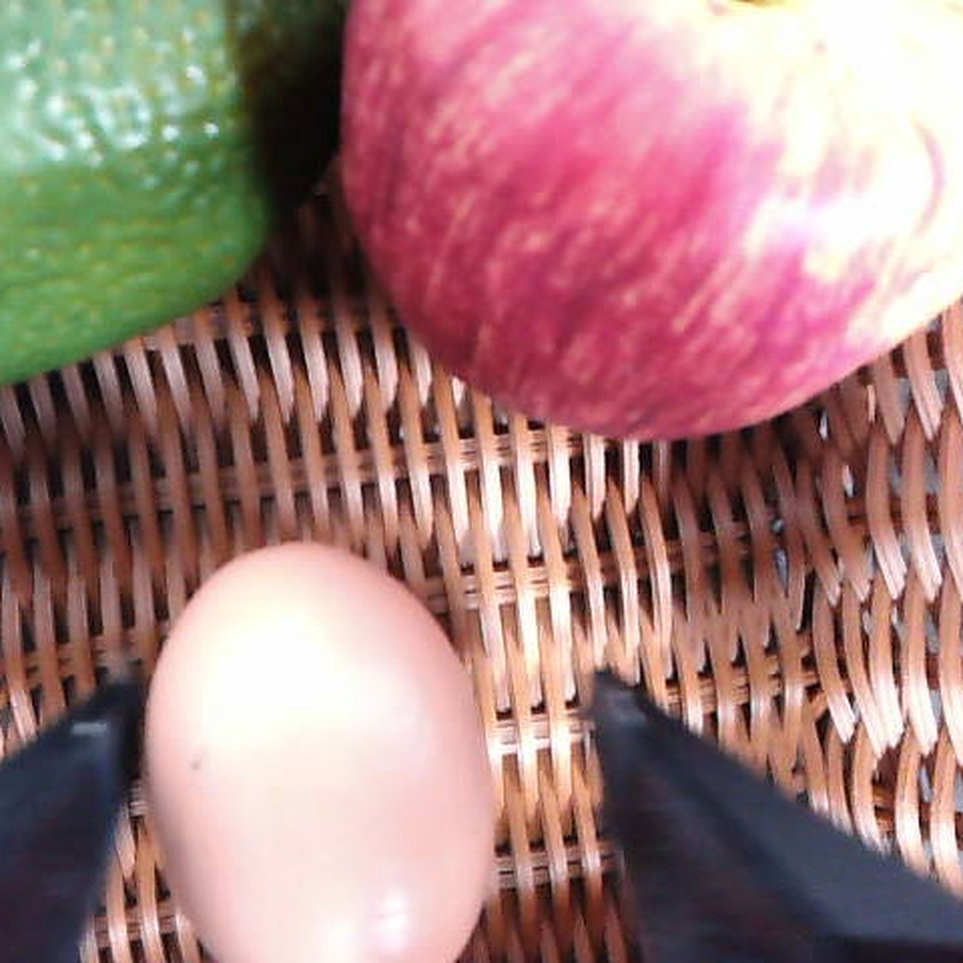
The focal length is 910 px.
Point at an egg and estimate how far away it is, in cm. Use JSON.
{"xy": [322, 791], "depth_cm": 10.4}
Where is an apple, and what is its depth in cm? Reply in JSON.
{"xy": [653, 215], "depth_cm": 7.1}
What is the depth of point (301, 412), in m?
0.140
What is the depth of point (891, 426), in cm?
12.3
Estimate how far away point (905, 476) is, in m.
0.123
